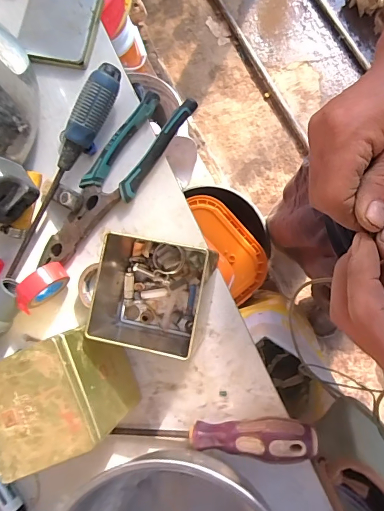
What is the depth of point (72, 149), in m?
0.362
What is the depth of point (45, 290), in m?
0.349
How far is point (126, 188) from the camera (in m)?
0.365
